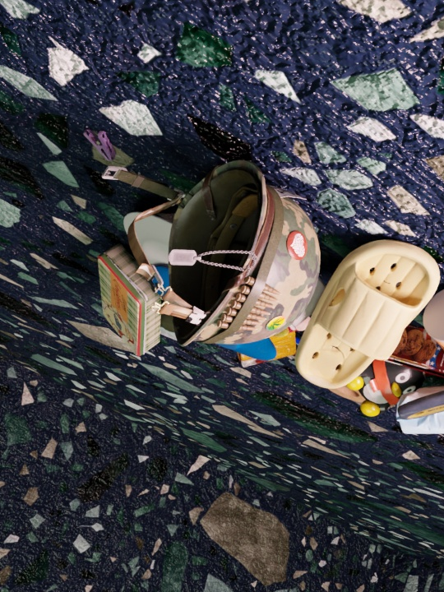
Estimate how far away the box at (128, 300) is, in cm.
126.0
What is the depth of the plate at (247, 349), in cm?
110.4
